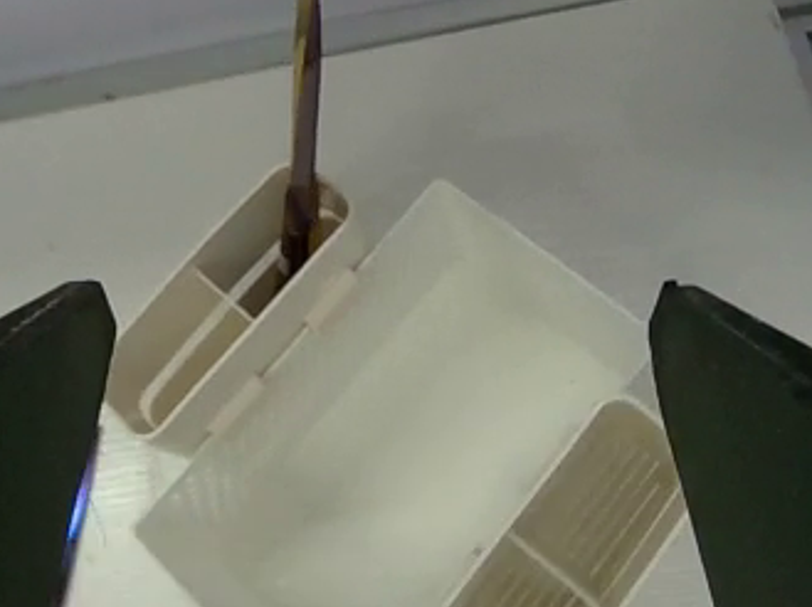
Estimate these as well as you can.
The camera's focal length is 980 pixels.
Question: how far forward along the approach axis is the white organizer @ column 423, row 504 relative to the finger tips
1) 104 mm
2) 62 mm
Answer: 1)

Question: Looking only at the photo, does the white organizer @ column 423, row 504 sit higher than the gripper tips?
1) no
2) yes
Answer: 1)

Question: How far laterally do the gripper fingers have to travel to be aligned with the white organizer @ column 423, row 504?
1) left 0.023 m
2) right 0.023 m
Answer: 2)

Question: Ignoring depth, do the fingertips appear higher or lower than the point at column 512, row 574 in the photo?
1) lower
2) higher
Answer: 2)

